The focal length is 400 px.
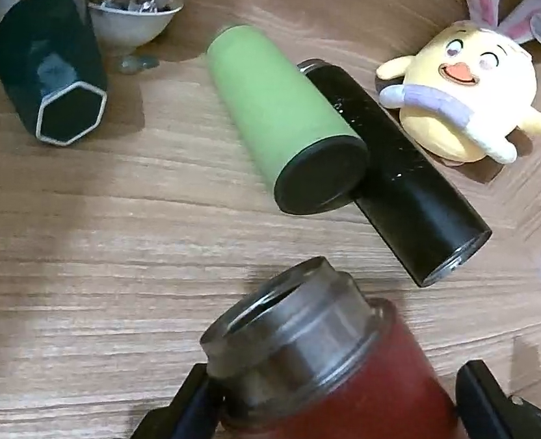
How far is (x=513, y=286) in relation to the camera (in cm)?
33.0

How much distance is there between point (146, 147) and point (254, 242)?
97 millimetres

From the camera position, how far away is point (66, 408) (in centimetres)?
12.6

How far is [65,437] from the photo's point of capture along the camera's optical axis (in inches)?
4.63

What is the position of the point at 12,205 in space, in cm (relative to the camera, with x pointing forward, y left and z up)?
(17.7, 13.5, 1.1)

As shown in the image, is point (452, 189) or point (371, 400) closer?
point (371, 400)

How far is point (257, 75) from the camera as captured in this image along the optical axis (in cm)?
26.7

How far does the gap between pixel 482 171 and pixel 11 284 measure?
20.80 inches

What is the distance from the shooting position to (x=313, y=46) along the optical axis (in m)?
0.444

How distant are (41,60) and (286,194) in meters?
0.167

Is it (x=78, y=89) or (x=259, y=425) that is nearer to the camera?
(x=259, y=425)

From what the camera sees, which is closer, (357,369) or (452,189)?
(357,369)

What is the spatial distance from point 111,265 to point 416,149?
0.214 meters

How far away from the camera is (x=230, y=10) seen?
1.267ft

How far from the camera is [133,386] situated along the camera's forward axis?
0.144m

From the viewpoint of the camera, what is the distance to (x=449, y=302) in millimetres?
269

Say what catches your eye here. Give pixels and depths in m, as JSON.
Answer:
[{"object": "black tumbler", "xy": [399, 177], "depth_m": 0.255}, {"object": "green tumbler", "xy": [287, 132], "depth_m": 0.232}, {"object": "bowl", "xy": [136, 19], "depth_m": 0.273}, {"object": "dark green hexagonal cup", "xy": [49, 66], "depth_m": 0.181}, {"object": "plush chick", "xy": [464, 93], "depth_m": 0.377}]

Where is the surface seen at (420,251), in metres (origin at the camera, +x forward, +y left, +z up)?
(0.243, -0.096, -0.020)
